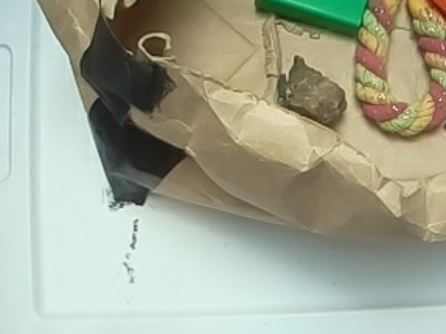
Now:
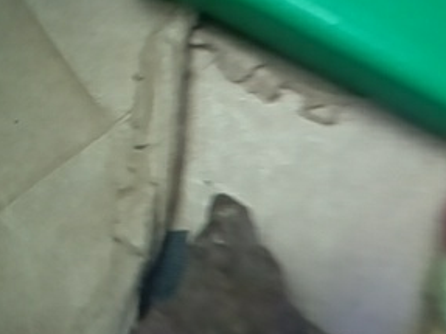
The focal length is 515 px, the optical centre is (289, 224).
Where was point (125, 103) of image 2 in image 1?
[261, 42]
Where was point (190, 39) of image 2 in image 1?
[275, 22]
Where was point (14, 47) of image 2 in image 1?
[223, 32]
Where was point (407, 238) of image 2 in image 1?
[346, 63]
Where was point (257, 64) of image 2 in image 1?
[294, 25]
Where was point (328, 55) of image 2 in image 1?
[315, 17]
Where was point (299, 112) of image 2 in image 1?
[308, 37]
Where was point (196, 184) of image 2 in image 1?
[285, 60]
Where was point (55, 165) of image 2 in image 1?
[244, 62]
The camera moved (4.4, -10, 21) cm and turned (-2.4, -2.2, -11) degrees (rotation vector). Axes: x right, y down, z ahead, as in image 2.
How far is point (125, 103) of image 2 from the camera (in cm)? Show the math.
Same point in image 1: (261, 42)
Lens distortion: small
Corrected for the turn = (261, 42) rotated by (2.4, 2.2, 11) degrees = (318, 17)
Shift in x = 318 - 125 = 193 px
Pixels from centre = 318 - 289 = 29 px
Depth = (focal length · move right - pixels from centre · move ahead) / shift = (515 · 4.4 - 29 · 21) / 193 = (2266 - 609) / 193 = 1657 / 193 = 8.6 cm
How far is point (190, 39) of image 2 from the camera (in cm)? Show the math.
Same point in image 1: (275, 22)
Lens distortion: small
Corrected for the turn = (275, 22) rotated by (2.4, 2.2, 11) degrees = (336, 0)
Shift in x = 336 - 190 = 146 px
Pixels from centre = 336 - 289 = 47 px
Depth = (focal length · move right - pixels from centre · move ahead) / shift = (515 · 4.4 - 47 · 21) / 146 = (2266 - 987) / 146 = 1279 / 146 = 8.8 cm
